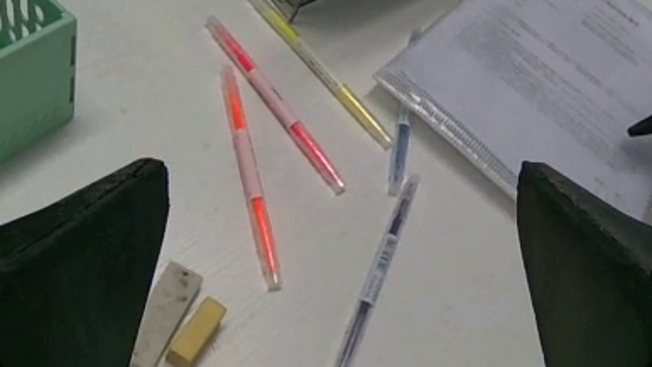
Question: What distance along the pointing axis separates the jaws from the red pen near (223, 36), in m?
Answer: Approx. 0.247 m.

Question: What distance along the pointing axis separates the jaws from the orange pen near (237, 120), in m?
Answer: Approx. 0.179 m.

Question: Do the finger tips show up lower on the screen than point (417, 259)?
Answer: No.

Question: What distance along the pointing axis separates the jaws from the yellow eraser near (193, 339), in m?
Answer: Approx. 0.034 m.

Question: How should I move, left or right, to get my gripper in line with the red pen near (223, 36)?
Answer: The answer is left.

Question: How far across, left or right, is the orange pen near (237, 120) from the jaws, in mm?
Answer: Approximately 76 mm left.

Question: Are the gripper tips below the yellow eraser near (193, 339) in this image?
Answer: No.

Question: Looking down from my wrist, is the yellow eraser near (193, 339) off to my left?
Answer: yes

